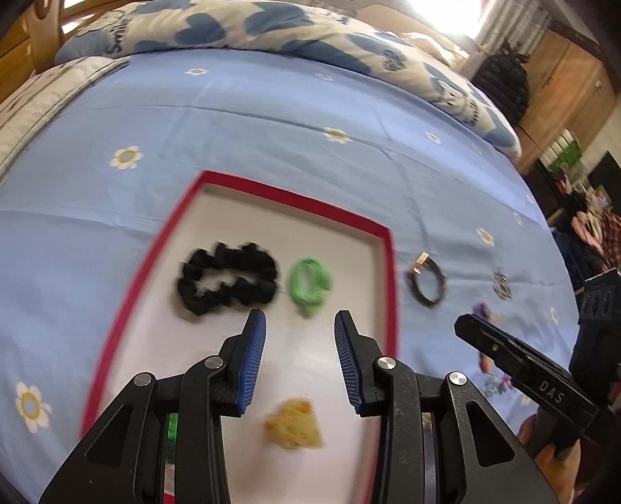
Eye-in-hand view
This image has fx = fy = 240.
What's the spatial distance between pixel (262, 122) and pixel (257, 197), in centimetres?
16.8 cm
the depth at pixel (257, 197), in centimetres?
25.1 cm
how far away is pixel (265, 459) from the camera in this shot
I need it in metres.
0.129 m
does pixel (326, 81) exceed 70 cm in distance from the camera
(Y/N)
N
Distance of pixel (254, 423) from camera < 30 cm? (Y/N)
Y
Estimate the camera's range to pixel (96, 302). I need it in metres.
0.146 m
